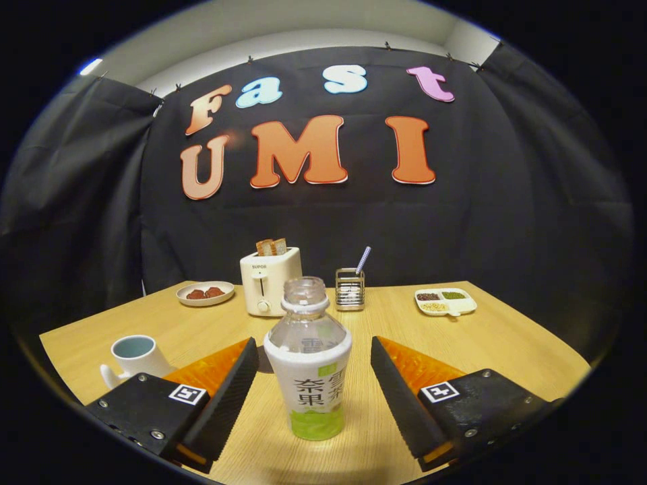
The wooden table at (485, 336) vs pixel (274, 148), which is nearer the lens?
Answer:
The wooden table at (485, 336).
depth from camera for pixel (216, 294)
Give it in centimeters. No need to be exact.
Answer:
59 cm.
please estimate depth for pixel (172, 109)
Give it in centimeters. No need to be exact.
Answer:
84 cm.
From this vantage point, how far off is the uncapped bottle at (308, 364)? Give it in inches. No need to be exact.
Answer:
5 in.
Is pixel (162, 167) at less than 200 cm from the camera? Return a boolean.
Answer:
True
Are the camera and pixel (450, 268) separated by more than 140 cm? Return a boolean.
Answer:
False
